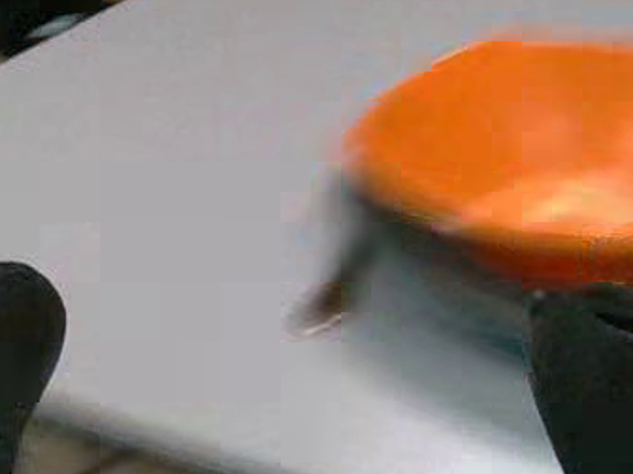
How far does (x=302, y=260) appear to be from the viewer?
1.202 ft

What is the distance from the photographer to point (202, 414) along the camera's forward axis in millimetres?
288

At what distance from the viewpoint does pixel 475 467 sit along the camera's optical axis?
25.7 centimetres

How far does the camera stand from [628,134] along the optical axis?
1.248ft

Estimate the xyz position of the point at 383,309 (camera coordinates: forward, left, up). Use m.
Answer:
(0.327, -0.027, -0.031)

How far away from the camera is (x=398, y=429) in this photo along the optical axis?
27.3cm

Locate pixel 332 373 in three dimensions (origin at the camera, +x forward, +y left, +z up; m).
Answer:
(0.300, -0.006, -0.054)

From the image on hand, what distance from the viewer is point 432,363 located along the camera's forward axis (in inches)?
11.76

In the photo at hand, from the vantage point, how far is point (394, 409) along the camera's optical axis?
28.2 cm

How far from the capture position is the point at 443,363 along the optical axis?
0.30m

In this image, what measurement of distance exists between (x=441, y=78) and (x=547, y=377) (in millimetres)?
306

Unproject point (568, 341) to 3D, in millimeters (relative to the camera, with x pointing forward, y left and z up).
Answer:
(92, -29, -12)

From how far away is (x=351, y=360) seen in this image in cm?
30.5
